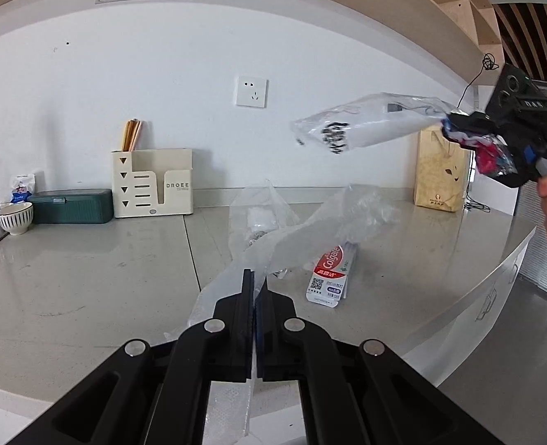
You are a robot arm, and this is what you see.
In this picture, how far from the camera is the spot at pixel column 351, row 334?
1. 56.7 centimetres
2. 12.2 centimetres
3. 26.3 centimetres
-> 3
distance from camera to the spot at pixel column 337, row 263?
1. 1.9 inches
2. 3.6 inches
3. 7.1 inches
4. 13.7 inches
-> 4
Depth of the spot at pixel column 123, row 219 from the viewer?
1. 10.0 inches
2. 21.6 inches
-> 2
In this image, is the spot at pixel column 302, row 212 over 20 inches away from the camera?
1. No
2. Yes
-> 2
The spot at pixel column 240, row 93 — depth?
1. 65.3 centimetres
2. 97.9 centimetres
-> 1
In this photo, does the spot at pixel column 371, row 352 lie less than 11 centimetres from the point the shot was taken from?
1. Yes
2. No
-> 1
